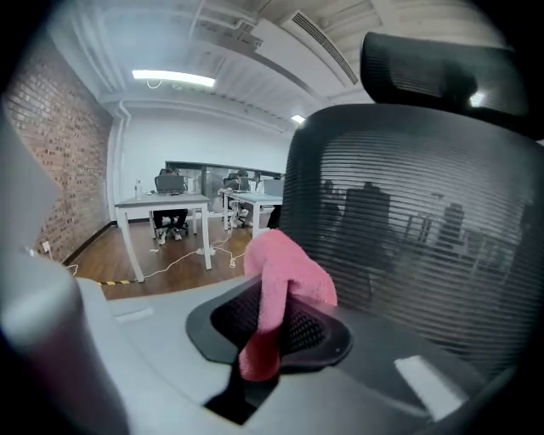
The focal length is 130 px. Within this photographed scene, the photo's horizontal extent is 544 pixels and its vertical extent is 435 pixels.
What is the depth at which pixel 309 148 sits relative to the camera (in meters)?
0.12

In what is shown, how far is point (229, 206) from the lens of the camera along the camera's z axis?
2491 mm

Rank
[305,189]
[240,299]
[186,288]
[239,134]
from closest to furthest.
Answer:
[240,299], [305,189], [186,288], [239,134]

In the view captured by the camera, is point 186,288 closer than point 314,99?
Yes

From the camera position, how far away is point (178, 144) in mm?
2272

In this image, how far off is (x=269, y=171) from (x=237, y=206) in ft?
6.46

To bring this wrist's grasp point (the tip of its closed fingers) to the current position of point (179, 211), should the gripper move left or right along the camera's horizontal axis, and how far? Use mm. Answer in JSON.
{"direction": "left", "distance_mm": 1480}

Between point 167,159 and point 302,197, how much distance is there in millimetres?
3371

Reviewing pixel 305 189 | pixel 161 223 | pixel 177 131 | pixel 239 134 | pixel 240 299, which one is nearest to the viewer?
pixel 240 299

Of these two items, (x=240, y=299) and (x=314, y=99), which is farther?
(x=314, y=99)

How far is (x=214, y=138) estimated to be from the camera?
2709 millimetres

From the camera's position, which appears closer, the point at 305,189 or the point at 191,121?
the point at 305,189

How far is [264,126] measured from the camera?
2.82 m

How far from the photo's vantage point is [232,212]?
249.8cm

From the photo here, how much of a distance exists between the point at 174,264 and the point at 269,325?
161.9cm

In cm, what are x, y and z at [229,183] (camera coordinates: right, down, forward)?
(-87.1, -61.2, 242.6)

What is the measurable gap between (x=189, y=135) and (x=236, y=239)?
8.488 feet

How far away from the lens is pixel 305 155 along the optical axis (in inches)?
4.96

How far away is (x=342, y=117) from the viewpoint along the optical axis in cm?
10.9

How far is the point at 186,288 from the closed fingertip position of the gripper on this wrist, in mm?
1251

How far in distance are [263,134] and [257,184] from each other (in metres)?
2.28

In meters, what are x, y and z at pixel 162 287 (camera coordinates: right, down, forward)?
(-0.973, 0.651, 0.830)

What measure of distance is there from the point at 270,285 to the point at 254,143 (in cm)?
388.7

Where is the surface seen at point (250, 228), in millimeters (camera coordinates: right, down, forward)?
(-475, 296, 2637)

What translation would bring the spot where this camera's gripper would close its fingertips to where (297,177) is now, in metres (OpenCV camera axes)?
(0.032, -0.090, 0.022)

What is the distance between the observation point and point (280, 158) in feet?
13.12

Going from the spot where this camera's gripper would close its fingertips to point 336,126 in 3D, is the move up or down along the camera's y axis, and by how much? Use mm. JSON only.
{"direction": "up", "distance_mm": 146}
